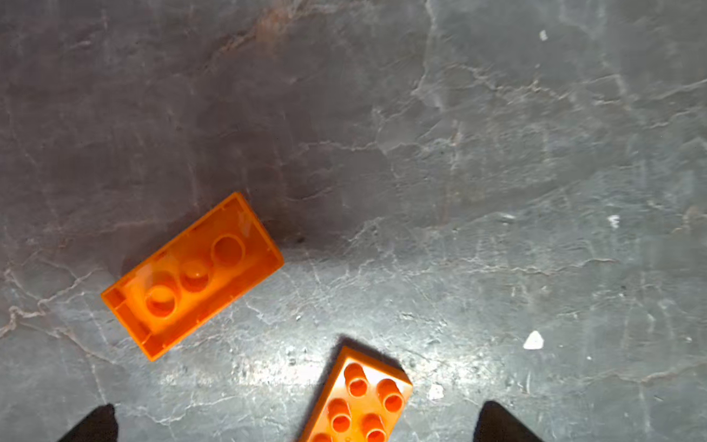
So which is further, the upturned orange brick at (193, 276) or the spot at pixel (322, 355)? spot at pixel (322, 355)
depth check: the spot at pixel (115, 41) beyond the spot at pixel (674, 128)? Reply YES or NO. NO
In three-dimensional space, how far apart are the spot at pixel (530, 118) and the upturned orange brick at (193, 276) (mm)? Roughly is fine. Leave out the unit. 148
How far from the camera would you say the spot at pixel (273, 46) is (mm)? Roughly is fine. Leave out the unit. 138
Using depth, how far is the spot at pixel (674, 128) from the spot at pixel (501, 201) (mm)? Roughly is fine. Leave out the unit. 78
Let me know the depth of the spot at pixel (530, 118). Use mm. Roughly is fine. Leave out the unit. 163
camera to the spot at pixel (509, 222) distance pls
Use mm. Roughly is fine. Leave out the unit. 168
